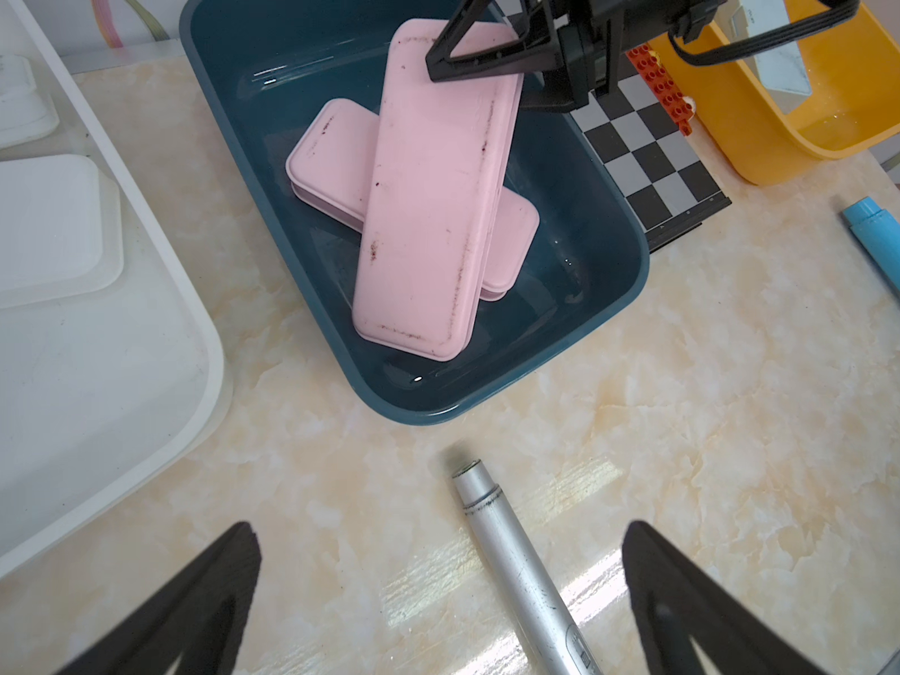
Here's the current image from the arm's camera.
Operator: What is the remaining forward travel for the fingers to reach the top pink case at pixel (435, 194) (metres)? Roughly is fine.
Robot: 0.18 metres ahead.
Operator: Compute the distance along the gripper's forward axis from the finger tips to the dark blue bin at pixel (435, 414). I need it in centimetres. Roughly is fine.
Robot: Still 12 centimetres.
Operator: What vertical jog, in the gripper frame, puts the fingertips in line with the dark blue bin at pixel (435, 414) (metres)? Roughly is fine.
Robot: The gripper should go 0.06 metres down.
